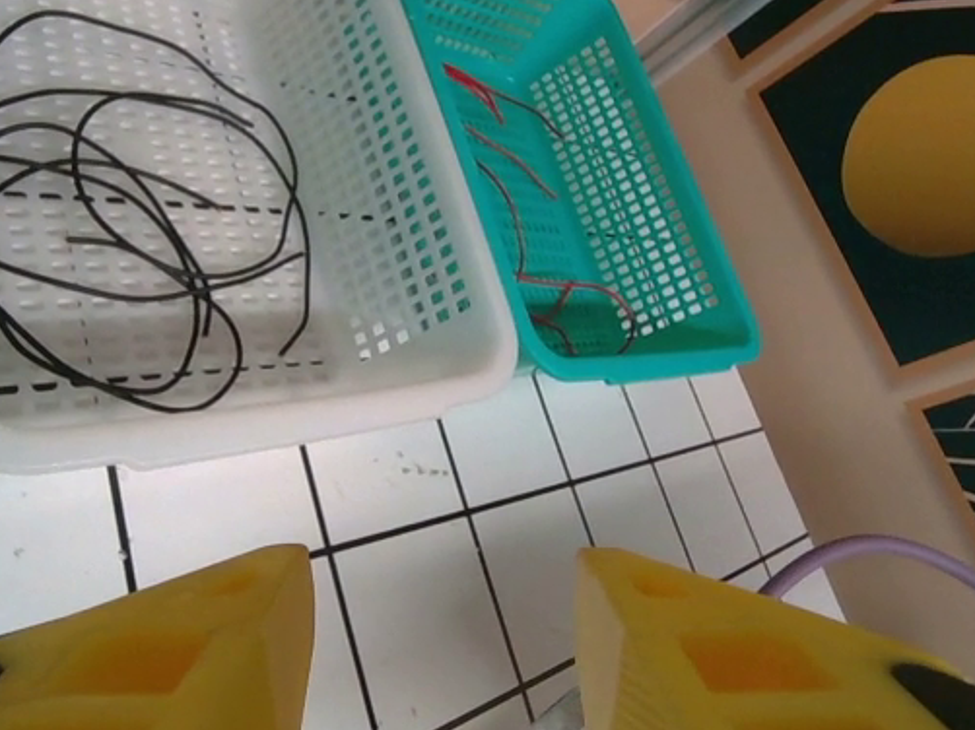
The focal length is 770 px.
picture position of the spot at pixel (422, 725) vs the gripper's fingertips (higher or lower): lower
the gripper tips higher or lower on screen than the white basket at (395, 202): lower
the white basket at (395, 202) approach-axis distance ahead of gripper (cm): 34.1
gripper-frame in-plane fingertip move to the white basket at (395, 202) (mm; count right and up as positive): [-23, -69]
